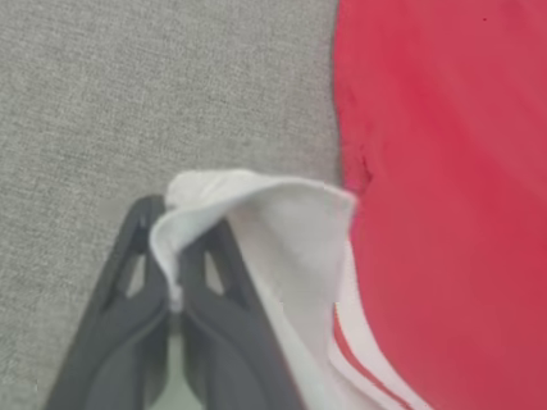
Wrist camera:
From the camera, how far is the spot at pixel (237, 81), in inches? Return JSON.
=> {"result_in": 10}
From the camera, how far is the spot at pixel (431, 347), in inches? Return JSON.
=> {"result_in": 8}
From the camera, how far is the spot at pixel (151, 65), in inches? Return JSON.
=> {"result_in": 9}
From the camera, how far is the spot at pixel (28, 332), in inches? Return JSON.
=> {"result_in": 6}
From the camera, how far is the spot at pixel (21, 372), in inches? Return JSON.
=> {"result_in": 6}
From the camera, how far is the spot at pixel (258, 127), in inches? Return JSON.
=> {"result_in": 9}
